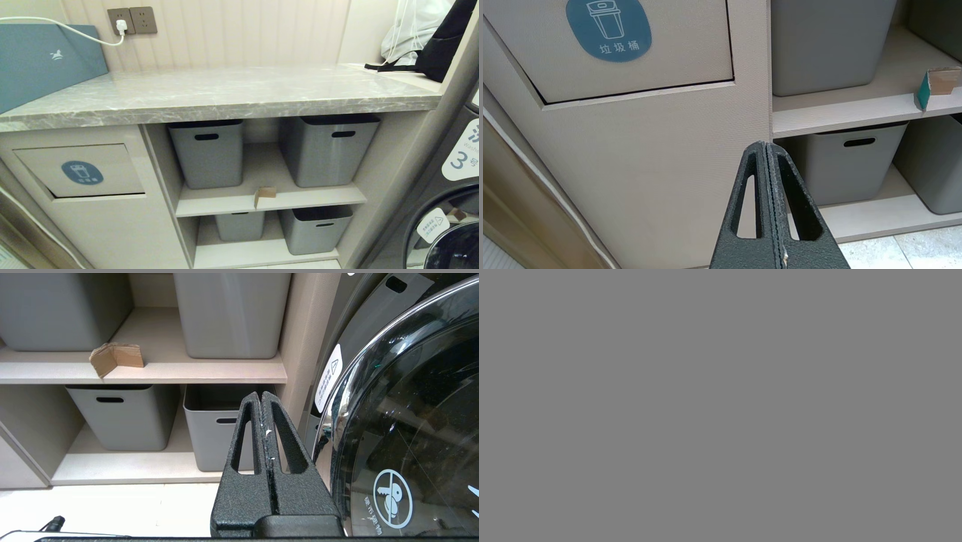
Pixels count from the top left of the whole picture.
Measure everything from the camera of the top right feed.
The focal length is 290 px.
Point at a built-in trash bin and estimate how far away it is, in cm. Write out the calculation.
Location: (668, 45)
Edge pixels: (510, 52), (730, 52)
Apparent span = 730 - 510 = 220 px
True span ≈ 29.7 cm
Distance from the camera = focal length * true span / apparent span = 290 * 29.7 / 220 = 39.1 cm
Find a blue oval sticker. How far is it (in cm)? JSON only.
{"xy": [609, 29], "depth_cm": 38.0}
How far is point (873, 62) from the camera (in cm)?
58.5
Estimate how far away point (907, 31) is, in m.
0.81
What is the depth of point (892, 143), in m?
0.73
